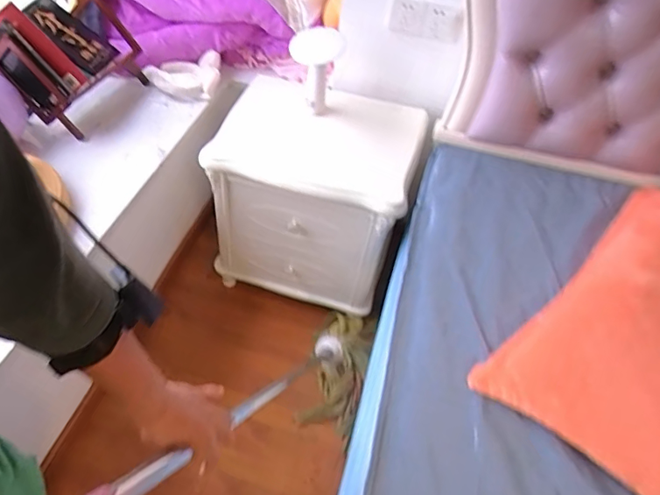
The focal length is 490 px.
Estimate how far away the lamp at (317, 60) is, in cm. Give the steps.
Edge pixels: (337, 29), (312, 112)
Real span: about 19.8 cm
Span in the image = sqrt((337 - 312)^2 + (112 - 29)^2) = 87 px
Distance = focal length * real span / span in the image = 490 * 19.8 / 87 = 111.5 cm
